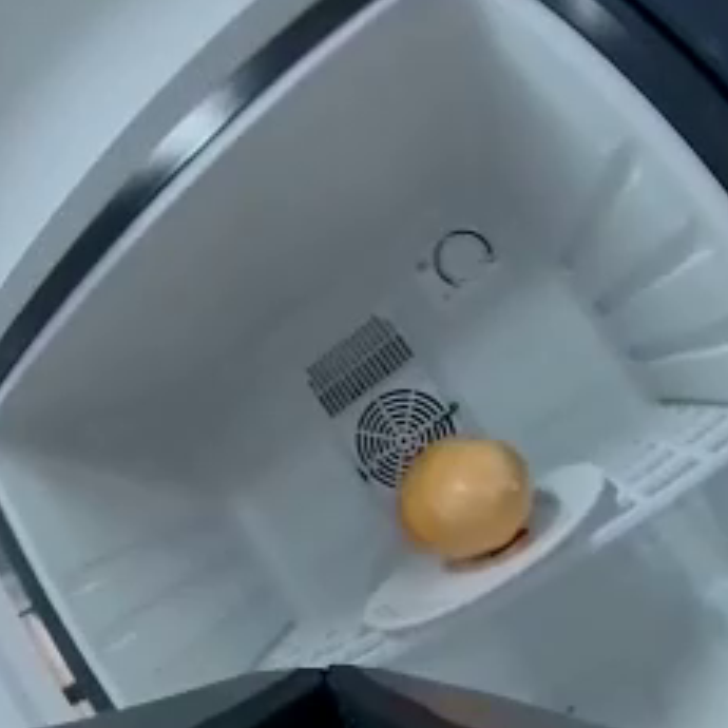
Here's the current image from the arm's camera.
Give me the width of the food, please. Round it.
about 0.07 meters
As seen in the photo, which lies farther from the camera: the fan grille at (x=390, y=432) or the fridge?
the fan grille
